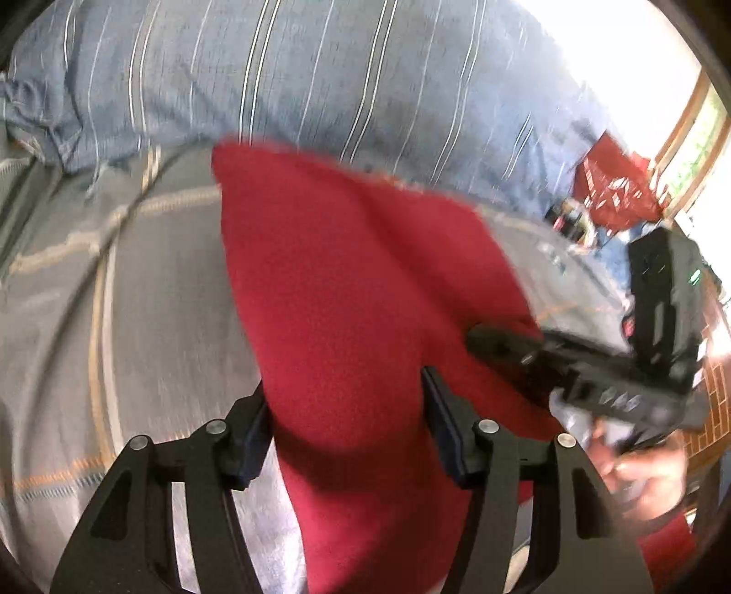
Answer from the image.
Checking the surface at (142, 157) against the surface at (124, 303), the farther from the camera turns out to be the surface at (142, 157).
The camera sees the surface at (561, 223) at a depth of twenty-one inches.
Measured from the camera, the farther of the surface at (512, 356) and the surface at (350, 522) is the surface at (512, 356).
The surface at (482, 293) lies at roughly six inches from the camera.
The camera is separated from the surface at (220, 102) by ten inches.
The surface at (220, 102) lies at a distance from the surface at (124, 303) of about ten inches.
